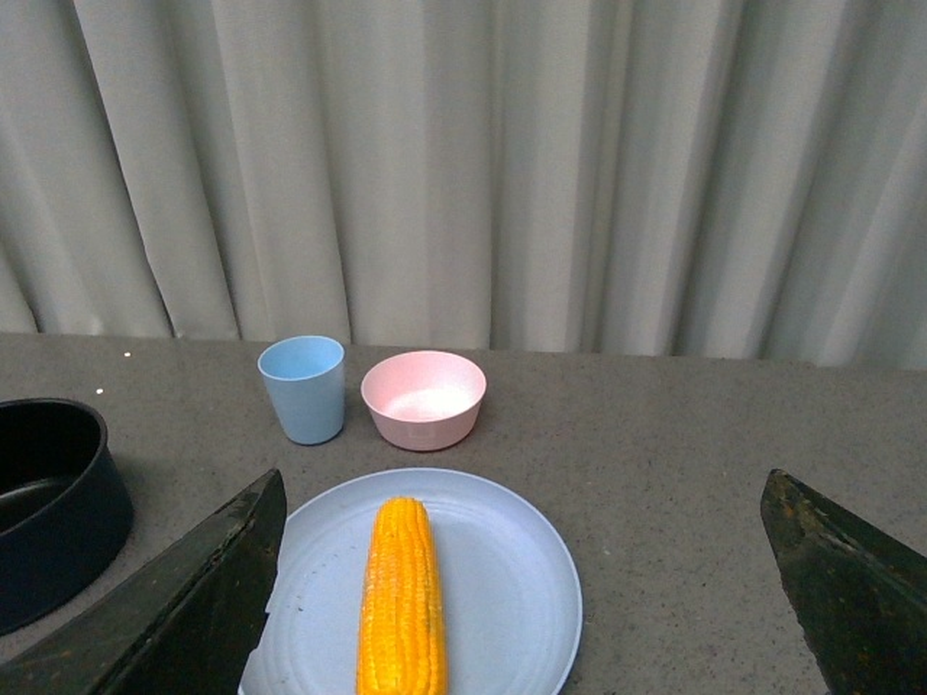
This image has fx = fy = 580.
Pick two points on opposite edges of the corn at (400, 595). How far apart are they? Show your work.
Actual size ~ 4.7 cm
Edge pixels: (364, 595), (441, 595)
Size in the image = 441 - 364 = 77 px
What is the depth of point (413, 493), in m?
0.469
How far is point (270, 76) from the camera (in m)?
0.541
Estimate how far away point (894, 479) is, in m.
0.504
